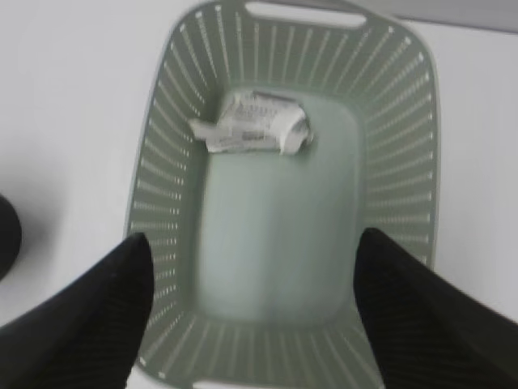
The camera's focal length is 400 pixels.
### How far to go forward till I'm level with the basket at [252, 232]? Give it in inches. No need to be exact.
5 inches.

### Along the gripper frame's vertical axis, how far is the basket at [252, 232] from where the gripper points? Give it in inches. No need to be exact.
Down 3 inches.

